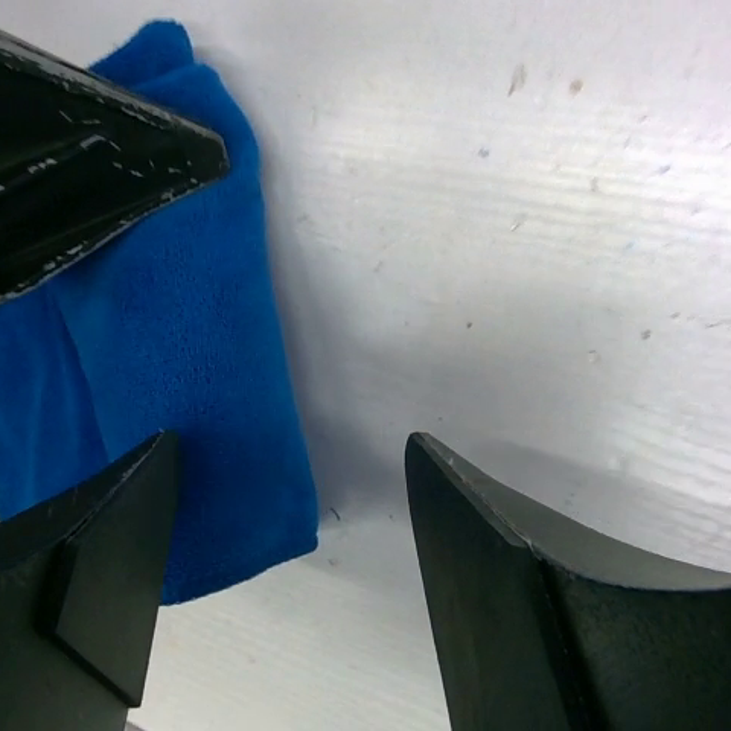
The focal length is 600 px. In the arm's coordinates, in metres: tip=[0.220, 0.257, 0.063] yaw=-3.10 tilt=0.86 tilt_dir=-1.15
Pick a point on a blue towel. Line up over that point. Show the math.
Blue towel: at (151, 338)
Going straight down, the gripper lands at: (353, 417)
Error right in the picture ~ -0.048 m
Error up in the picture ~ 0.026 m
Picture right, in the arm's axes = (cos(yaw), sin(yaw)) = (cos(-3.10), sin(-3.10)) = (-0.999, -0.042)
Picture up, in the arm's axes = (-sin(yaw), cos(yaw)) = (0.042, -0.999)
Move = error right * picture right + error up * picture up = -0.048 * (-0.999, -0.042) + 0.026 * (0.042, -0.999) = (0.049, -0.024) m
Goal = tip + move = (0.220, 0.257) + (0.049, -0.024) = (0.269, 0.233) m
Length of the move = sqrt(0.049**2 + (-0.024)**2) = 0.055 m
Lined up before moving (within 0.02 m)? 0.055 >= 0.02, so no
